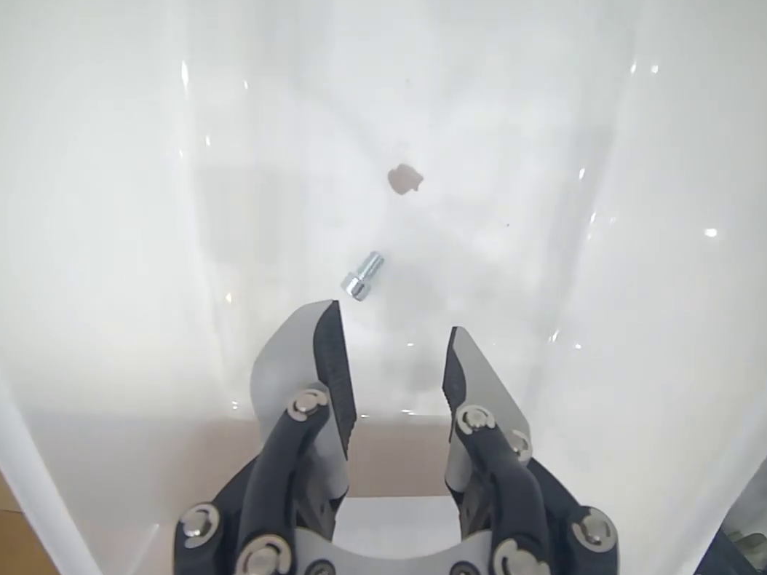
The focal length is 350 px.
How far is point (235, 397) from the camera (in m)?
0.183
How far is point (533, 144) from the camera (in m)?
0.141
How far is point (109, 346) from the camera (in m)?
0.166
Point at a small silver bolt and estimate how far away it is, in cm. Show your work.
Location: (362, 276)
Edge pixels: (349, 295), (381, 254)
Size in pixels = √((381 − 349)² + (295 − 254)²) = 52 px
Physical size ≈ 2.4 cm
Depth = focal length × physical size / size in pixels = 350 × 2.4 / 52 = 16.2 cm
